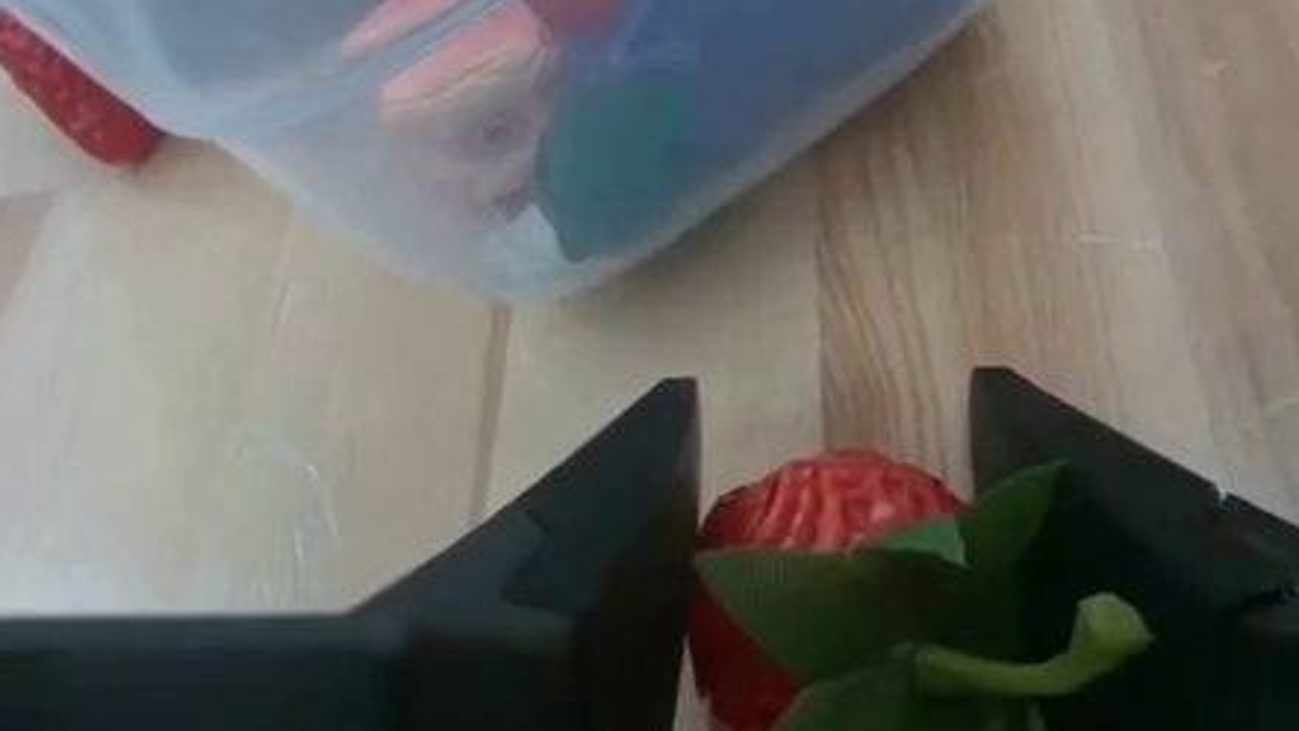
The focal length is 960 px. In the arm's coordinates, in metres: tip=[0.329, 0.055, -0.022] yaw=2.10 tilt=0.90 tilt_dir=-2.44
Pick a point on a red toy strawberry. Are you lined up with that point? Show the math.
Red toy strawberry: pixel (814, 552)
Spot straight below the gripper: (844, 424)
Gap right in the picture ≈ 0.000 m
Gap up in the picture ≈ -0.021 m
Picture right, in the arm's axes = (cos(yaw), sin(yaw)) = (cos(2.10), sin(2.10)) = (-0.505, 0.863)
Picture up, in the arm's axes = (-sin(yaw), cos(yaw)) = (-0.863, -0.505)
Move = gap right * picture right + gap up * picture up = 0.000 * (-0.505, 0.863) + (-0.021) * (-0.863, -0.505) = (0.018, 0.011) m
New position = tip + move = (0.329, 0.055) + (0.018, 0.011) = (0.347, 0.066) m
Distance to move = sqrt(0.018^2 + 0.011^2) = 0.021 m
Lined up (within 0.02 m)? 0.021 >= 0.02, so no
